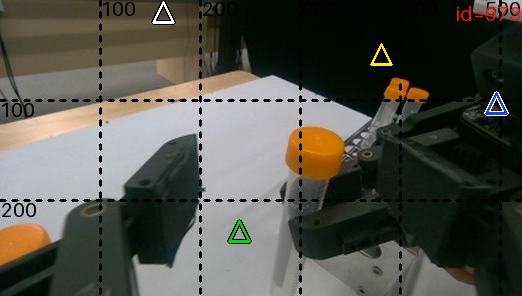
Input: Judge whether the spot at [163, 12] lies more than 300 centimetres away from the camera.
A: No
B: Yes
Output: A
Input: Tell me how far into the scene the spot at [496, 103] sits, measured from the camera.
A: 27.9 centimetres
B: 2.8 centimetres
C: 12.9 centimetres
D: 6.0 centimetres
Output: C
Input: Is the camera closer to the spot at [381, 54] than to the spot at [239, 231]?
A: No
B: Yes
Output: A
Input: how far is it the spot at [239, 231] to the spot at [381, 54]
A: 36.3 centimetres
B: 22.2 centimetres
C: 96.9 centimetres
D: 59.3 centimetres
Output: C
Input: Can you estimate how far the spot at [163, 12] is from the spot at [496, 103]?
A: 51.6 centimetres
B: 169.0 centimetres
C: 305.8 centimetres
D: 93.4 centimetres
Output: B
